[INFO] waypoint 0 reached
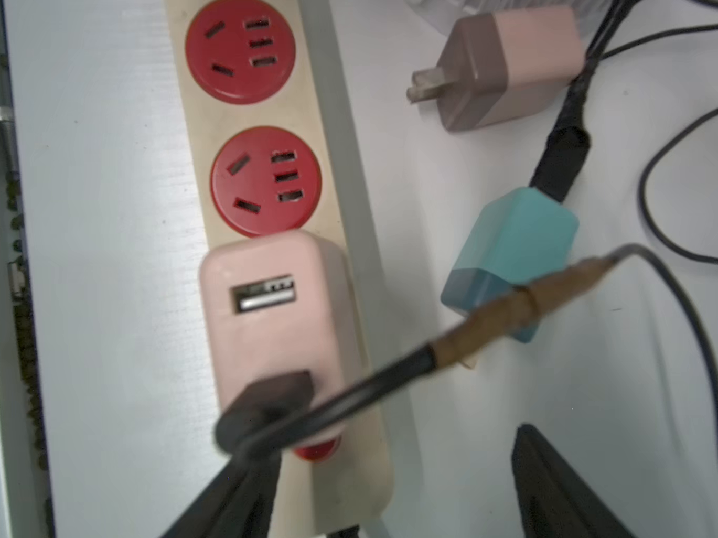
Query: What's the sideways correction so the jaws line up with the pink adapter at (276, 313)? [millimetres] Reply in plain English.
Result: The TCP must translate sideways to align with the pink adapter at (276, 313), by 25 millimetres to the left.
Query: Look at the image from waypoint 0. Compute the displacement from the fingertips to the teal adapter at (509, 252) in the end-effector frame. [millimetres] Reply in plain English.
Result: Getting the fingertips onto the teal adapter at (509, 252) requires moving 38 millimetres to the right, 31 millimetres up and 43 millimetres forward.
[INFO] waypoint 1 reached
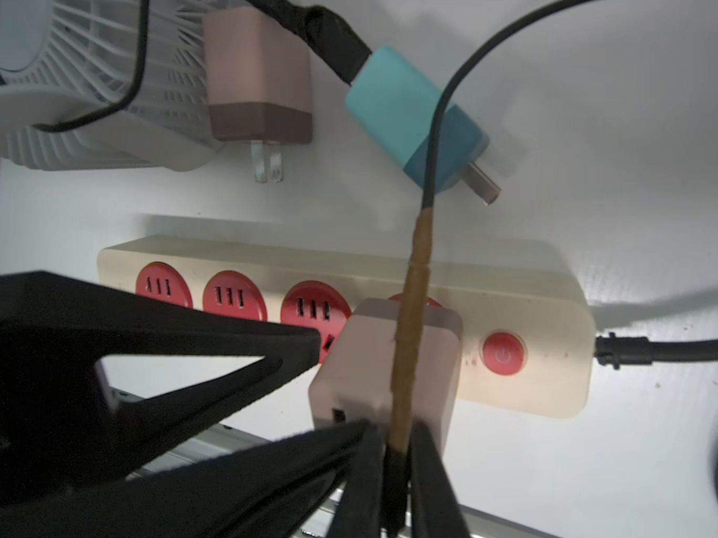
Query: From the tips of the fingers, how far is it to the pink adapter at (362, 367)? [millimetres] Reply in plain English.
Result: The gap from the gripper tips to the pink adapter at (362, 367) is around 21 millimetres.
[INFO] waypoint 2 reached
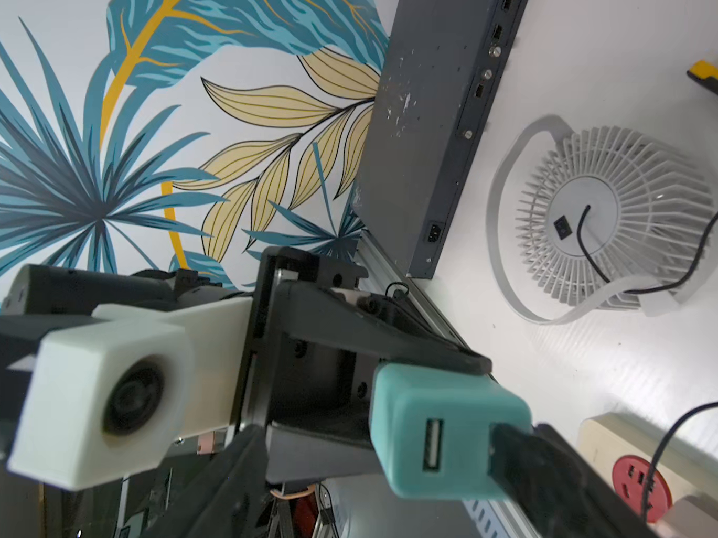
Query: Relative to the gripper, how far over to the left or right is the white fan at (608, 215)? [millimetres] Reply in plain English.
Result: Seen from the wrist camera, the white fan at (608, 215) is offset from the fingertips by 144 millimetres to the right.
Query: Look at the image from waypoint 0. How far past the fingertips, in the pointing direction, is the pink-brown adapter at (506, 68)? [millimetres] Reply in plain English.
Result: Ignoring sideways offset, the pink-brown adapter at (506, 68) is ahead of the fingertips along the approach axis by 73 millimetres.
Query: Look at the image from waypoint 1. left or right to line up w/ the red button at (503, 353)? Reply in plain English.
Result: Relative to my fingers, the red button at (503, 353) is on my right.
